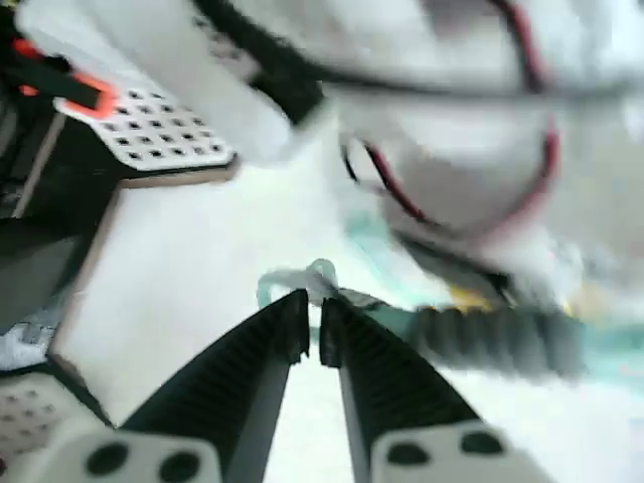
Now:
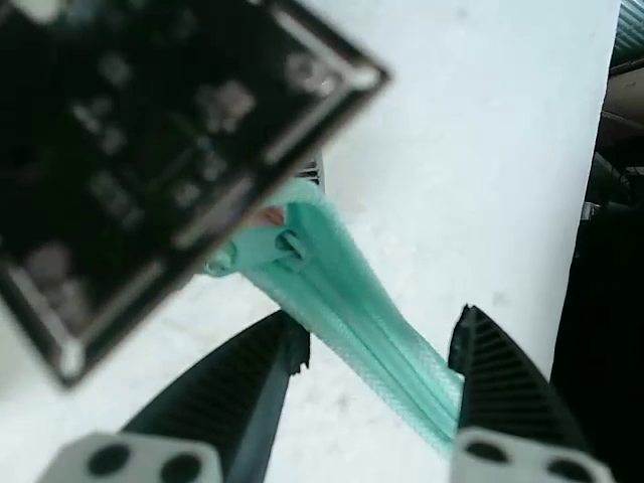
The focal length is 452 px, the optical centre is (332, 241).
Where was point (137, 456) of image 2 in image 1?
on the gripper
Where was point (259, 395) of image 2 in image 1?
on the gripper
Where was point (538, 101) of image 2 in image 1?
out of view
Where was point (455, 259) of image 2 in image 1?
[595, 380]
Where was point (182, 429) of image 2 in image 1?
on the gripper
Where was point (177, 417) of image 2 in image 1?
on the gripper
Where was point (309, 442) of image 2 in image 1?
out of view
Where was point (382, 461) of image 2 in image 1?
out of view
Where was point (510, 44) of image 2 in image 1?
out of view
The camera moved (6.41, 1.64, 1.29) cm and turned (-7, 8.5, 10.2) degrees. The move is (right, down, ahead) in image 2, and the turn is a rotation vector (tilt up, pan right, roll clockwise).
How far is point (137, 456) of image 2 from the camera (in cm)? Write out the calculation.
Same point in image 1: it moves with the camera, so can't triangulate
Depth ≈ 7.3 cm
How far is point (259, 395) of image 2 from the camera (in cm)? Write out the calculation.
Same point in image 1: it moves with the camera, so can't triangulate
Depth ≈ 9.5 cm
